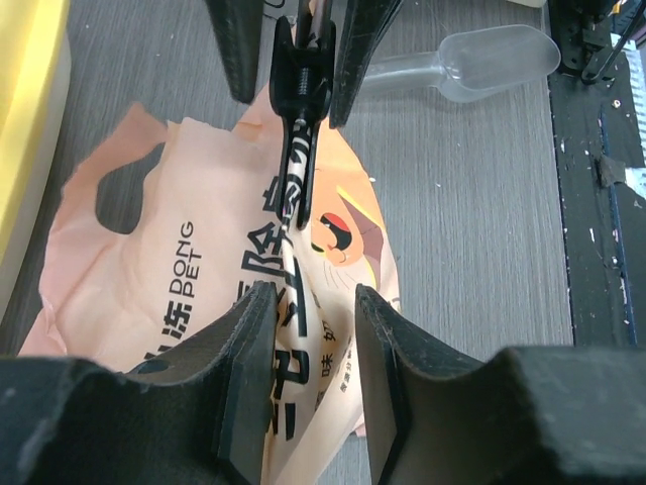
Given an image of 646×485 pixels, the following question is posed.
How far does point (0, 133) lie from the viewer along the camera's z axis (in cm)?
20.0

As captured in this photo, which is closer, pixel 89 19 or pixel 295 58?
pixel 295 58

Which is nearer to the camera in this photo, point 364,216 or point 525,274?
point 364,216

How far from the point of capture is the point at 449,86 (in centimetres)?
34.4

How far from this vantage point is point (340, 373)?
14.2cm

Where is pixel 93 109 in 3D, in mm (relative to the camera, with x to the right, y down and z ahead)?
(-176, -103, 299)

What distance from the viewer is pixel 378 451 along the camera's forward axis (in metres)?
0.095

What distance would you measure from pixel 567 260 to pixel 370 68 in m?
0.248

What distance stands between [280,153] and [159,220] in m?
0.061

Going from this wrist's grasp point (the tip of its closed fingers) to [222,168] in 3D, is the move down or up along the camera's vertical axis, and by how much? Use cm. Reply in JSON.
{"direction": "up", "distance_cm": 5.2}

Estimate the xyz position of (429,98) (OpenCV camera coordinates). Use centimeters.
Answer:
(10.0, -13.8, 37.3)

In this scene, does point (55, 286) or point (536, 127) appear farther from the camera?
point (536, 127)

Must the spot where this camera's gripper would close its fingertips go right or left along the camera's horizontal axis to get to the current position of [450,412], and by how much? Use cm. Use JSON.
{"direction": "right", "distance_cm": 1.9}

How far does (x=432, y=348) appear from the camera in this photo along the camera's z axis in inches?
3.37

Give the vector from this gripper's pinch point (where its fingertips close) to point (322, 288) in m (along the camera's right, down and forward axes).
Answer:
(0.003, -0.001, 0.006)

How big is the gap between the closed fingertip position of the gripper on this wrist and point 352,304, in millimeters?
24

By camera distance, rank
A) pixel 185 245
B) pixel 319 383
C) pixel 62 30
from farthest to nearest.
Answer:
1. pixel 62 30
2. pixel 185 245
3. pixel 319 383

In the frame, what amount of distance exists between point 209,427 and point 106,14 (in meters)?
0.374

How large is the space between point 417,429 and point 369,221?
17.2 centimetres

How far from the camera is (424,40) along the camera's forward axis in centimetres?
39.0

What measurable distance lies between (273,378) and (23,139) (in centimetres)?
18.7

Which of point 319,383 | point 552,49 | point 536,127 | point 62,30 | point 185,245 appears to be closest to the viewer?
point 319,383

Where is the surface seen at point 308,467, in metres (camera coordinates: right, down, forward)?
(-0.005, 0.073, 0.129)

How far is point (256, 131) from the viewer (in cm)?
18.9

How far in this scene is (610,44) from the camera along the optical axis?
1.435 ft

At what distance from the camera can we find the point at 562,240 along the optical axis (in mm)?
368

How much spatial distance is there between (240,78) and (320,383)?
107 mm
